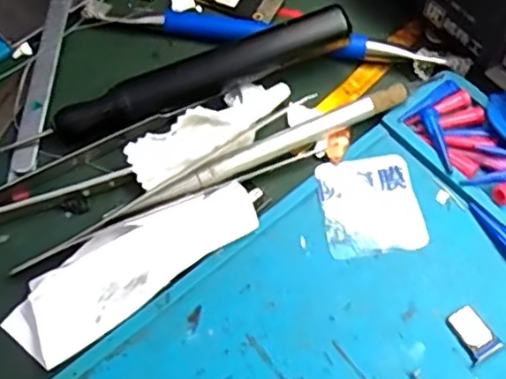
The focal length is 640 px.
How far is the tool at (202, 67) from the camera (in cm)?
25.7
